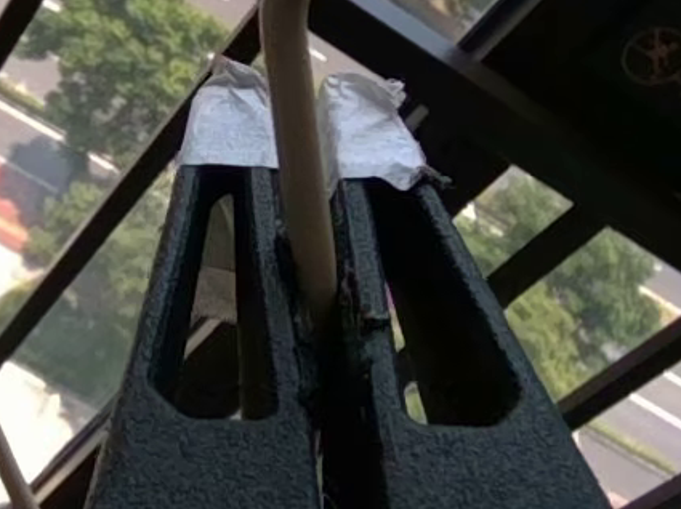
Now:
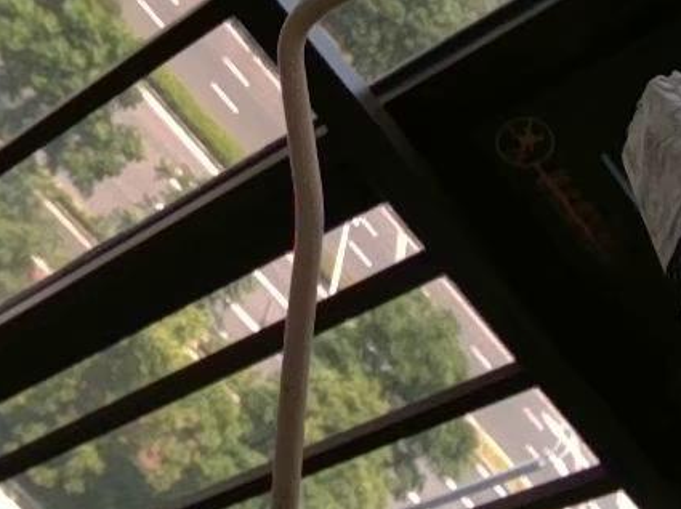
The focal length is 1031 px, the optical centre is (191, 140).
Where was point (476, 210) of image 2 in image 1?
[621, 145]
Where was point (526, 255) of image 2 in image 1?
out of view
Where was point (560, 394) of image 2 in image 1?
out of view
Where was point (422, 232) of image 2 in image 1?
[564, 188]
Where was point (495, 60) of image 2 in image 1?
out of view
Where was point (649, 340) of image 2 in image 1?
out of view
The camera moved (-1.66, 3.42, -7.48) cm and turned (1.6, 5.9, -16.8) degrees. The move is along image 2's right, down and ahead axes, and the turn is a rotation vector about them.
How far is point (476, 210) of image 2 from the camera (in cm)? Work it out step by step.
In image 1: (621, 145)
Lens distortion: small
With the camera's turn undone = (621, 145) rotated by (-1.6, -5.9, 16.8) degrees = (480, 278)
Shift in y = 278 - 210 = 68 px
Pixels from centre = 278 - 140 = 138 px
Depth = (focal length * move down - pixels from centre * move ahead) / shift = (1031 * 3.42 - 138 * (-7.48)) / 68 = (3526.02 - (-1032.24)) / 68 = 4558.26 / 68 = 67.0 cm
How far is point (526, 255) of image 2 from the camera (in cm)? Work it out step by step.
In image 1: out of view, so can't triangulate
Depth by eye ≈ 67.8 cm
